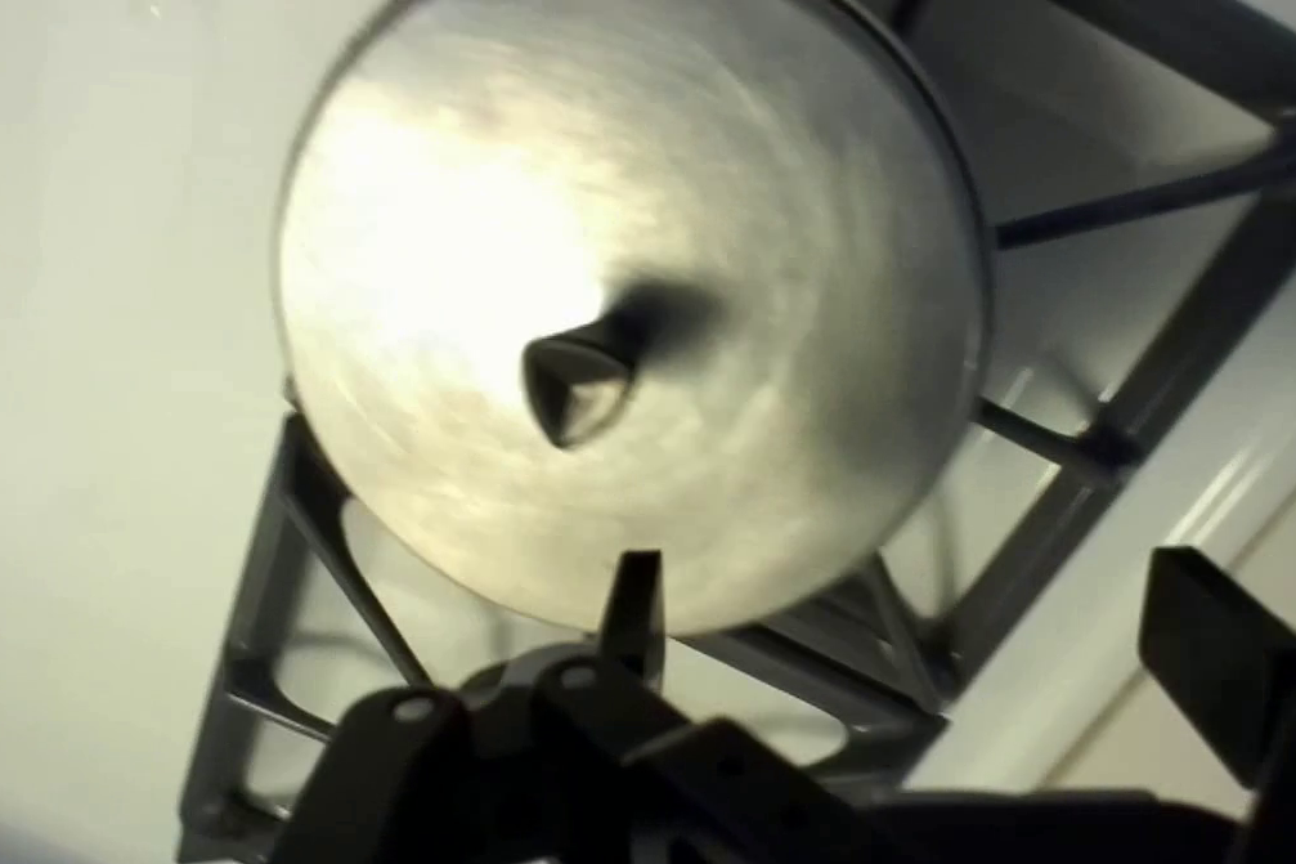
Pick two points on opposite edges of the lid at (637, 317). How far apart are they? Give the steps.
True span: about 15.4 cm
Endpoints: (282, 317), (987, 317)
Span in pixels = 987 - 282 = 705 px
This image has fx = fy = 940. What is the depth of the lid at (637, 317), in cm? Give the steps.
Depth = focal length * true span / span in pixels = 940 * 15.4 / 705 = 20.5 cm
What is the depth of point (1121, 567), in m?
0.32
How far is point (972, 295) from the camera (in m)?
0.19
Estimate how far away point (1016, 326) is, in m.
0.30
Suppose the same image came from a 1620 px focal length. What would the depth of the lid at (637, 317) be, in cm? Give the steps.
Depth = focal length * true span / span in pixels = 1620 * 15.4 / 705 = 35.4 cm
